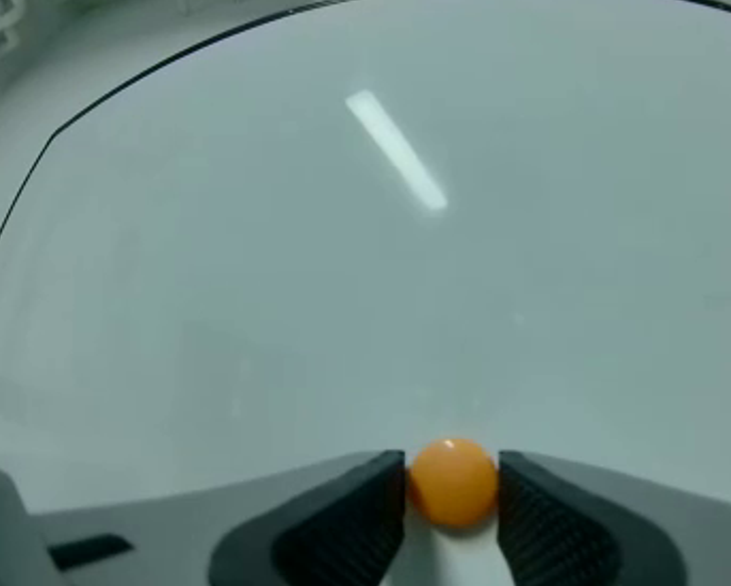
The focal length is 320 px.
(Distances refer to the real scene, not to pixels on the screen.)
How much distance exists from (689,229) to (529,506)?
0.447 ft

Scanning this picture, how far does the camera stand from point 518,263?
12.1cm

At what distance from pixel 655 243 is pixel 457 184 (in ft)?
0.315

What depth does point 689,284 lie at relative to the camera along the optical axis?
90mm

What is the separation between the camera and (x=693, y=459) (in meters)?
0.071

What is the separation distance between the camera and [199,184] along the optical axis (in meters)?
0.211

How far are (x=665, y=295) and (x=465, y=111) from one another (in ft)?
0.459

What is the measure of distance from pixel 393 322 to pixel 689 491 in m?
0.137

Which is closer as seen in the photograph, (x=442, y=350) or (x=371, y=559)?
(x=371, y=559)

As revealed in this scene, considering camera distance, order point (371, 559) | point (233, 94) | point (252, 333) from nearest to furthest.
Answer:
point (371, 559) → point (252, 333) → point (233, 94)

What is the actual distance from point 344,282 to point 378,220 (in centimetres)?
3.3

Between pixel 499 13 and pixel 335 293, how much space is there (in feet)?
0.819

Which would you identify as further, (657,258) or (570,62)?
(570,62)

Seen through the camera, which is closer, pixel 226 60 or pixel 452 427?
pixel 452 427

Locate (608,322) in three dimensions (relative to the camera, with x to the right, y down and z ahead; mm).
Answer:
(92, 12, 100)

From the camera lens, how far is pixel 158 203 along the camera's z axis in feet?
0.725

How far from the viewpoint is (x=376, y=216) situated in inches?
5.98

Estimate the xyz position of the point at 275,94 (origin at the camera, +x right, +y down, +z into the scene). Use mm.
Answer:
(-73, -146, 223)

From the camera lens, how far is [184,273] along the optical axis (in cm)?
18.4

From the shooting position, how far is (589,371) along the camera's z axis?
9.7 cm

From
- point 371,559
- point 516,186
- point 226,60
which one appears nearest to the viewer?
point 371,559

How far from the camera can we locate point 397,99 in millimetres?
179

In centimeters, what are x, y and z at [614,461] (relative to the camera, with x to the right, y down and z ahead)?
(8.4, 6.2, 8.4)
